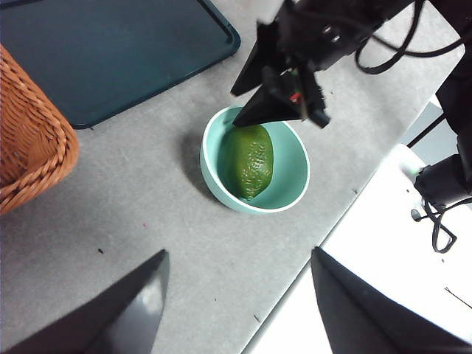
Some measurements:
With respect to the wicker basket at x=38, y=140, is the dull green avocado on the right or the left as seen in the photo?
right
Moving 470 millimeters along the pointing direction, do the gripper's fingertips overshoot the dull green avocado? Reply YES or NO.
YES
